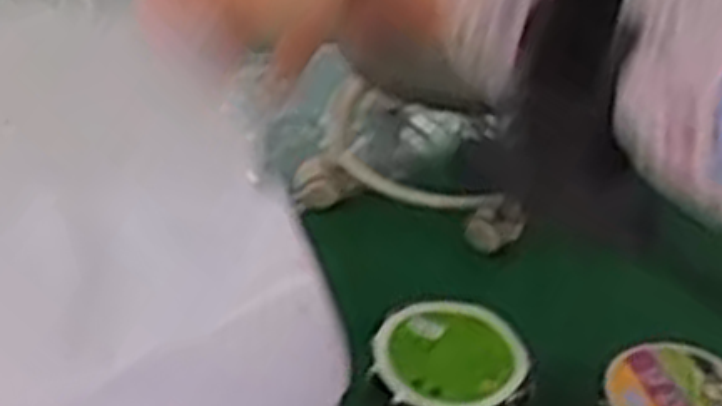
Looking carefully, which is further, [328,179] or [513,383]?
[328,179]

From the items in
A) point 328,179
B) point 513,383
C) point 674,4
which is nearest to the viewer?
point 674,4

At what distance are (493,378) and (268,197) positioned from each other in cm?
96.1

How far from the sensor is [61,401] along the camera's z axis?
1.644 ft

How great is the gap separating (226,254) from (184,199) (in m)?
0.03

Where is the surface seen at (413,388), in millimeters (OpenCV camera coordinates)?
(56, 197, 1434)

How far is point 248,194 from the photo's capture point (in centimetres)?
51.7

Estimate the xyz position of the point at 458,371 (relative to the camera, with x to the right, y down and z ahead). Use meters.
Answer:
(0.105, 0.182, 1.454)

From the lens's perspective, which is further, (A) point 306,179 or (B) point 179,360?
(A) point 306,179

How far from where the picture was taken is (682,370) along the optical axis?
4.823 feet

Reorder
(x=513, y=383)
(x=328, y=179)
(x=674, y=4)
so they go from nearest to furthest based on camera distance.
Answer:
1. (x=674, y=4)
2. (x=513, y=383)
3. (x=328, y=179)

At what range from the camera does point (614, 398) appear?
4.678 feet

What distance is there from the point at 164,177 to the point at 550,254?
116.7 cm

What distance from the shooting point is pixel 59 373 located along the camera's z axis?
50.3 centimetres

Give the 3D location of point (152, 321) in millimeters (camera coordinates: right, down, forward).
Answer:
(-79, 45, 513)

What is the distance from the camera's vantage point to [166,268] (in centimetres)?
51.7

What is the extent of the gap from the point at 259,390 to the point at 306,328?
3.0 centimetres

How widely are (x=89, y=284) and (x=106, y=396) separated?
4.3cm

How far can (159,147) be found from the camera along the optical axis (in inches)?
20.37

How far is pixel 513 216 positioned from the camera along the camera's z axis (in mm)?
1599

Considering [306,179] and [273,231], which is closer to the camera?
[273,231]

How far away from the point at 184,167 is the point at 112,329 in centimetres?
6.7

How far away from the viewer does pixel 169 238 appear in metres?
0.52
